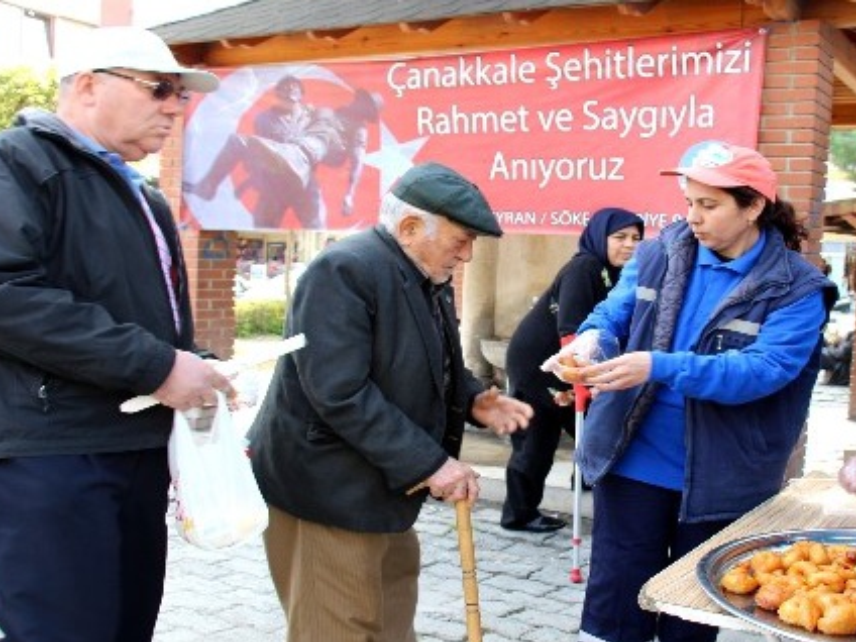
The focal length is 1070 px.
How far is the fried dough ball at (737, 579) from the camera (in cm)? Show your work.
Opposite edges: (719, 584), (759, 584)
Physical span ≈ 8.7 cm
Apparent span = 759 - 719 = 40 px
Depth = focal length · physical span / apparent span = 1070 · 8.7 / 40 = 232.7 cm
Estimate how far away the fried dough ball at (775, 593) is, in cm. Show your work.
Opposite edges: (758, 607), (788, 581)
Physical span ≈ 8.2 cm
Apparent span = √((788 - 758)² + (607 - 581)²) = 40 px
Depth = focal length · physical span / apparent span = 1070 · 8.2 / 40 = 219.3 cm
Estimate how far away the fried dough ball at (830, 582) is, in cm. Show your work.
Opposite edges: (807, 578), (848, 581)
Physical span ≈ 9.0 cm
Apparent span = √((848 - 807)² + (581 - 578)²) = 41 px
Depth = focal length · physical span / apparent span = 1070 · 9.0 / 41 = 234.9 cm
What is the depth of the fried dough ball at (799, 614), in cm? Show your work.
Opposite edges: (782, 603), (820, 616)
Physical span ≈ 7.8 cm
Apparent span = √((820 - 782)² + (616 - 603)²) = 40 px
Depth = focal length · physical span / apparent span = 1070 · 7.8 / 40 = 208.7 cm
